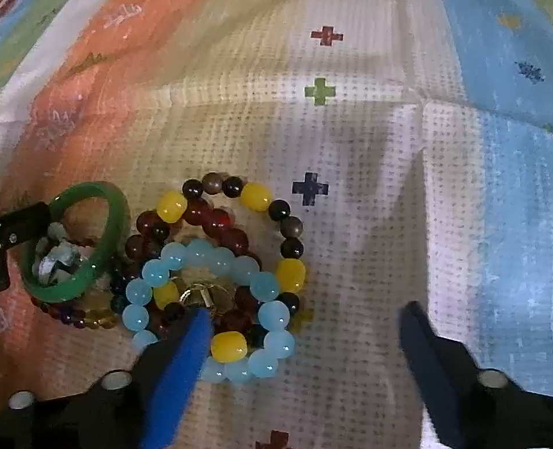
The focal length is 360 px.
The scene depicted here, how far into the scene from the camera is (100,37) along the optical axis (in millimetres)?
252

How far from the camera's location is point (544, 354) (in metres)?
0.116

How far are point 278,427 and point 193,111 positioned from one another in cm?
16.7

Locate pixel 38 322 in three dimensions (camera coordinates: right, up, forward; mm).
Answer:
(-133, -53, 158)

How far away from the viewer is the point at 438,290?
133mm

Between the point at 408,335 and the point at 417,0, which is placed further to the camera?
the point at 417,0

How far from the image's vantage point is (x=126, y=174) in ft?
0.608

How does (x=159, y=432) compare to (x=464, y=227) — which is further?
(x=464, y=227)

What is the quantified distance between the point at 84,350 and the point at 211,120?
0.138 m

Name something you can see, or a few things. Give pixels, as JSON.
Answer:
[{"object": "green bangle", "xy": [112, 246]}, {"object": "light blue bead bracelet", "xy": [265, 292]}]

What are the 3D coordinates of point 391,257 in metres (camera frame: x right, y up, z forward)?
(0.048, -0.014, 0.143)

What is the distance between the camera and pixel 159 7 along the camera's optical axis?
0.255 m

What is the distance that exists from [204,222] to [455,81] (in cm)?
16.0

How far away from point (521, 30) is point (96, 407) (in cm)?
32.8

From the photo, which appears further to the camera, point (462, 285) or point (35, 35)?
point (35, 35)

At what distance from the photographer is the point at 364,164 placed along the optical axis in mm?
161

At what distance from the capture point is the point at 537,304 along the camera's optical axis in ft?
0.411

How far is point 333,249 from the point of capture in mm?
149
